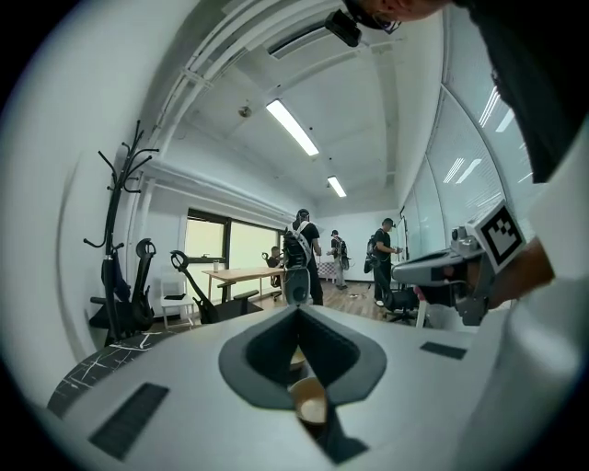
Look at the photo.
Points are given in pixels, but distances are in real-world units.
* **line length point x=259, y=109 to point x=215, y=302:** 3.31 m
* **point x=367, y=300 depth estimate:** 2.70 m
* **distance from camera to point x=310, y=287:** 1.65 m
* **estimated depth of point x=198, y=226:** 2.24 m
* **range to point x=259, y=109:** 1.72 m
* **camera proximity point x=215, y=302 vs point x=360, y=169:** Point x=215, y=302
